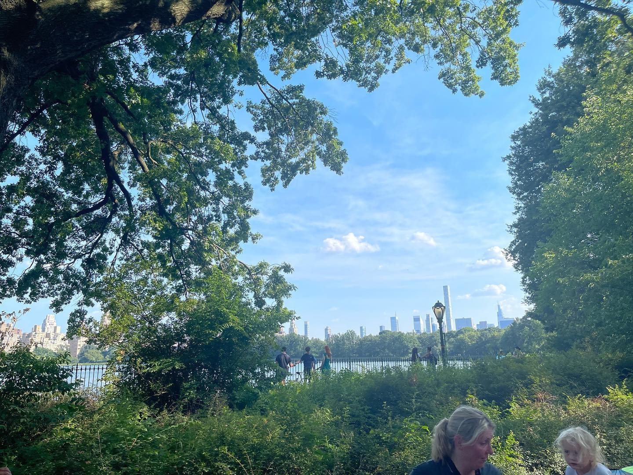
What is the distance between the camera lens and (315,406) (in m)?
8.16

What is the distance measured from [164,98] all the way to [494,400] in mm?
12546

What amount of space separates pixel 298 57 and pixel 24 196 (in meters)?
9.82

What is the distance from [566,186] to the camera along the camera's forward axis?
54.1ft

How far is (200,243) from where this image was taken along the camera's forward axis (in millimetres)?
13766

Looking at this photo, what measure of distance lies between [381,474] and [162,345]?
684 cm

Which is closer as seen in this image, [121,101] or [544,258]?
[121,101]

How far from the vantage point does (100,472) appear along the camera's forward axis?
4.52 meters

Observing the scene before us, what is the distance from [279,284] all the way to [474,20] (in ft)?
43.9

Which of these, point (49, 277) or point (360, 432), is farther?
point (49, 277)

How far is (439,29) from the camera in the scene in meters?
13.4

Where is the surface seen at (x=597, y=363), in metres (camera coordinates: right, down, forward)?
(9.10, 4.08, 12.55)

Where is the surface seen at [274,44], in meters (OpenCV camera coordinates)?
(-1.41, -6.42, 12.91)

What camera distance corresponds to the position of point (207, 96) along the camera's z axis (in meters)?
13.0

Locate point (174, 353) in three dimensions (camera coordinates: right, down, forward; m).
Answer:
(-3.81, 3.10, 10.38)

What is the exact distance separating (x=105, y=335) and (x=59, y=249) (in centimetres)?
436

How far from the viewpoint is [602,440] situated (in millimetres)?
6566

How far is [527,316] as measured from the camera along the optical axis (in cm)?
3009

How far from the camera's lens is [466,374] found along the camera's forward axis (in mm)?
11797

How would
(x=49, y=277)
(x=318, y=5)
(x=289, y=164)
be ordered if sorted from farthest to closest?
(x=289, y=164) → (x=49, y=277) → (x=318, y=5)

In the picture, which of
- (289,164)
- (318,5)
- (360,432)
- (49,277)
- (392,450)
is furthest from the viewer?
(289,164)

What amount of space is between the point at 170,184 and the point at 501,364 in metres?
12.0
